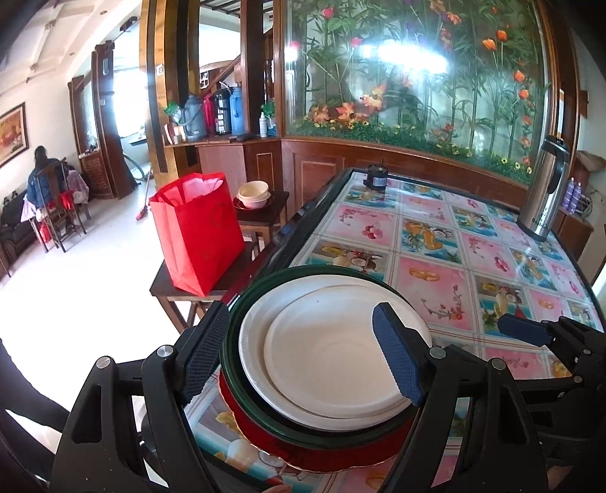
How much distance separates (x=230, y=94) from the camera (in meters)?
1.357

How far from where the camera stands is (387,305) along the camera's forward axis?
0.106 m

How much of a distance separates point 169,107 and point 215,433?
6.469 feet

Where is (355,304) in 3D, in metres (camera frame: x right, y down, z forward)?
(0.049, 0.050, 0.201)

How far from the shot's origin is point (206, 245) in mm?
587

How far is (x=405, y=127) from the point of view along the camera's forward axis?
1136 mm

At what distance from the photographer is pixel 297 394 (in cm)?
12.7

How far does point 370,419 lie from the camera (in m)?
0.110

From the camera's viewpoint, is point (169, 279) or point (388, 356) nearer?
point (388, 356)

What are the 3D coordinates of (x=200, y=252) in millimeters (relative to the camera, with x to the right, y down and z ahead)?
(-263, 11, 580)

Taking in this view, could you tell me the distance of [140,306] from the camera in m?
1.151

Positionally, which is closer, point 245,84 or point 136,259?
point 245,84

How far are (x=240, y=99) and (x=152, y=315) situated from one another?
146.4 cm

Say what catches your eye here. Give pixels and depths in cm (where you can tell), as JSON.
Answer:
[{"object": "red bag", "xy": [199, 231], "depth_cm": 55.0}, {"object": "dark side table", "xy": [261, 214], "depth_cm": 104.3}, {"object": "steel kettle", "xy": [544, 189]}]

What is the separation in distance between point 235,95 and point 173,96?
2.089 ft

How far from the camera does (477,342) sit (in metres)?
0.221

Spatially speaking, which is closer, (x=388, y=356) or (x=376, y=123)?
(x=388, y=356)

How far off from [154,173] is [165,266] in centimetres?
165.7
